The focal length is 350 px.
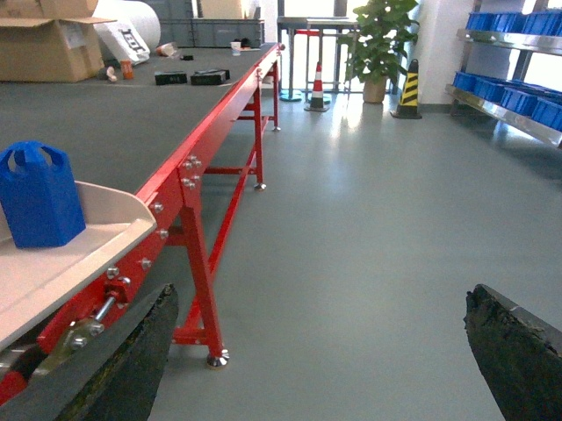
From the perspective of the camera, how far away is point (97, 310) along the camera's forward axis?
1.406ft

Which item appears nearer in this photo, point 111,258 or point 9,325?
point 9,325

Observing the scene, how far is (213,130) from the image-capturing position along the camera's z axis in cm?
103.8

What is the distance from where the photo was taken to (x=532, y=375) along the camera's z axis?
7.4 cm

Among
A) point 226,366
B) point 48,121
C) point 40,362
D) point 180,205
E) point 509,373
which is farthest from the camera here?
point 226,366

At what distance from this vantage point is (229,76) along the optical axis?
166.9cm

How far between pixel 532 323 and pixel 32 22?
1834mm

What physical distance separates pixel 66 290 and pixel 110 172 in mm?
505

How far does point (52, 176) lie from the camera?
31.4 centimetres

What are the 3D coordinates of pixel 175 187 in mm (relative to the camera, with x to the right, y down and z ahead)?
(-232, -62, 730)

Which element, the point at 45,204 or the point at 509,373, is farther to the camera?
the point at 45,204

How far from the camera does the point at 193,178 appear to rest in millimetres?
833

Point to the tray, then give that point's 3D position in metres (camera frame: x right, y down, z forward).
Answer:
[83,250], at (-0.188, 0.031, 0.324)

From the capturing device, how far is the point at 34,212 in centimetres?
31.4

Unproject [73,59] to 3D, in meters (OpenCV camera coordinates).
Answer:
(-0.938, -0.694, 1.530)

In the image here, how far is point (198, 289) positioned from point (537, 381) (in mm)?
1042

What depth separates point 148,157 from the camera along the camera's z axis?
2.560ft
